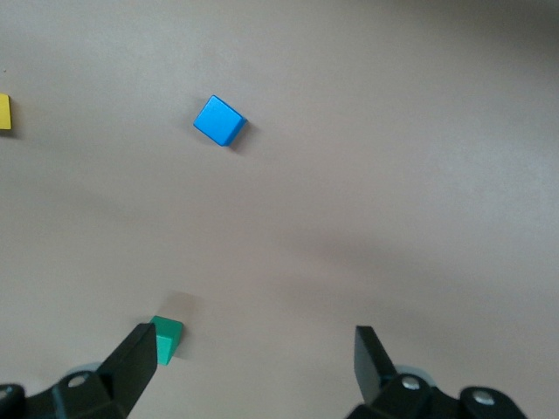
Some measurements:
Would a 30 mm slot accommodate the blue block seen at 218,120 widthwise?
No.
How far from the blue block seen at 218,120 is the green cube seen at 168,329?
Somewhere around 337 mm.
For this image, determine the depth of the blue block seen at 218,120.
Its depth is about 450 mm.
